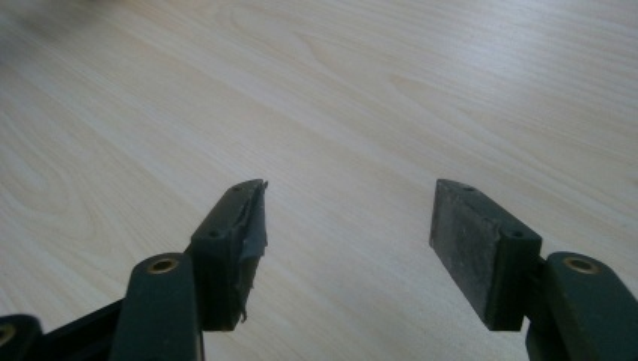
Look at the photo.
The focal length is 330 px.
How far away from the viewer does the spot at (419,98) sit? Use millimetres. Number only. 215
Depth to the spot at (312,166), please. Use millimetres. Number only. 198
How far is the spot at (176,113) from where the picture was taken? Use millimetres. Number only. 226
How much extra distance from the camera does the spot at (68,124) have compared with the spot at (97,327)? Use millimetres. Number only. 168
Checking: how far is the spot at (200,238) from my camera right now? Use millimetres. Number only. 68
